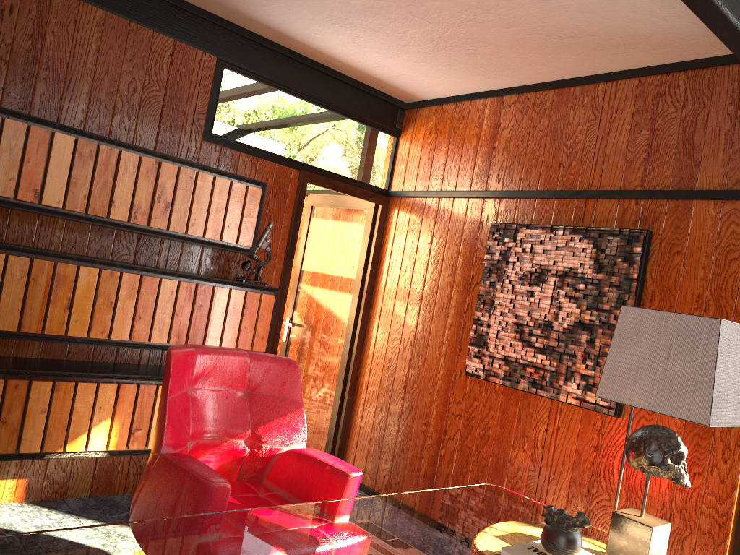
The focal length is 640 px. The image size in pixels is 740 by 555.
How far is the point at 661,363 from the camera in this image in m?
1.73

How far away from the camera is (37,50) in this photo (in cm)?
289

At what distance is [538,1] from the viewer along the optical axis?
265cm

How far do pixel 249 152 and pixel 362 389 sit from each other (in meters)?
1.72

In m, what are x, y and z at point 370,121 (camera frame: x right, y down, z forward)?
(0.00, -1.02, 4.20)

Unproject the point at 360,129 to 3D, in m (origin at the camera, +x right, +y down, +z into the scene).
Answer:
(-0.06, -0.96, 4.18)

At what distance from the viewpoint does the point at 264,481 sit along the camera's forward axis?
249 centimetres

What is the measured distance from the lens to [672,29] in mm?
2679

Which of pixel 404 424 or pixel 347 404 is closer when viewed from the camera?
pixel 404 424

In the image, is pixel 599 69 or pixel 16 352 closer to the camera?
pixel 16 352

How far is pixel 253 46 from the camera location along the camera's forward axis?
359 centimetres

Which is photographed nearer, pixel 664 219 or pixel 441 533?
pixel 441 533

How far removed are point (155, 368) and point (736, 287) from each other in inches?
108

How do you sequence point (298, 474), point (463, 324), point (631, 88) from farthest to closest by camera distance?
point (463, 324), point (631, 88), point (298, 474)

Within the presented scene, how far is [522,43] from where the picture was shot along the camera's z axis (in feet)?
10.1

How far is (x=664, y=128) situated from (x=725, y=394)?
1.72 m

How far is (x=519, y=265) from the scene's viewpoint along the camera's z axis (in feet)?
11.2

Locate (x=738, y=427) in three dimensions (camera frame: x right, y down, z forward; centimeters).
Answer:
(149, 61, 259)

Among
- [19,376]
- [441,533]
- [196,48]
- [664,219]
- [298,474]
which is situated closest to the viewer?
[441,533]

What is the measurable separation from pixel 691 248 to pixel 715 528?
1170mm

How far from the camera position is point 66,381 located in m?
2.82

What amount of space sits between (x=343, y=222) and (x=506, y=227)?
1.39 meters

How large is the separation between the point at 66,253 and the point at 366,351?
204cm
